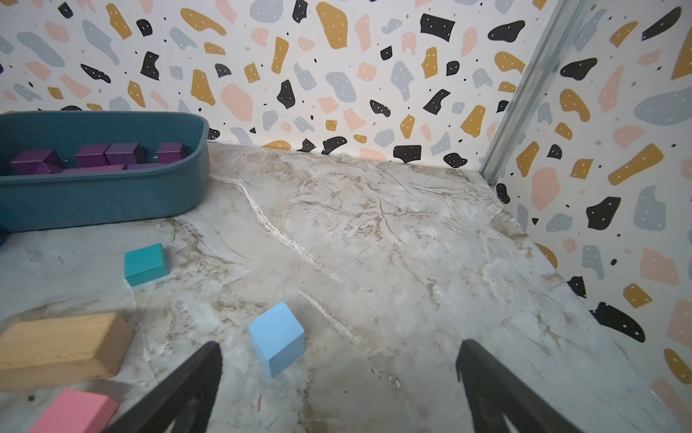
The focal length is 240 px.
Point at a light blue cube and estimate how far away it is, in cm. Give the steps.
Location: (277, 339)
Opposite edges: (259, 316), (293, 362)
Size in the image = sqrt((293 - 259)^2 + (362 - 316)^2) = 57 px
Real size ≈ 4.0 cm
Depth = focal length * real size / size in the image = 240 * 4.0 / 57 = 16.8 cm
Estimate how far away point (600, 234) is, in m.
0.288
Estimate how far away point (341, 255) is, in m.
0.268
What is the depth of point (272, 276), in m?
0.238
